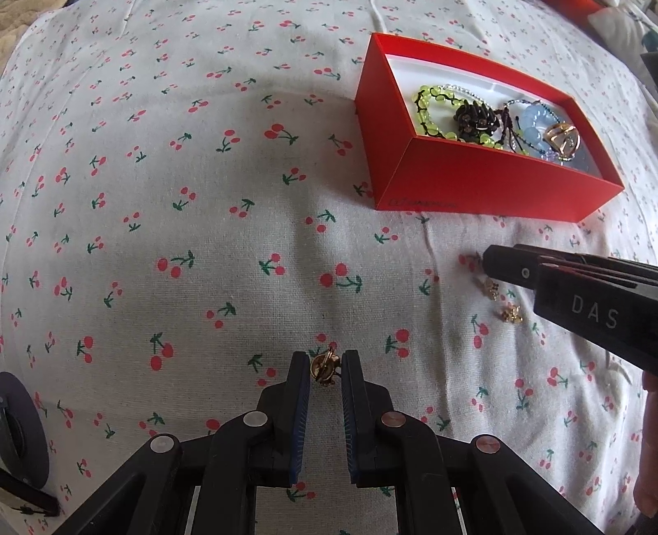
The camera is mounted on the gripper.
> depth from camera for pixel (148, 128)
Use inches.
6.1 in
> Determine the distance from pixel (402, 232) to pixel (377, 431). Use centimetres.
10.6 cm
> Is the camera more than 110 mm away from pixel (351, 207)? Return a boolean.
True
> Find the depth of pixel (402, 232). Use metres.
0.155 m
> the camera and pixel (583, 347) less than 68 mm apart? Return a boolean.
False
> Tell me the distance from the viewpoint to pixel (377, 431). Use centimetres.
7.6 cm
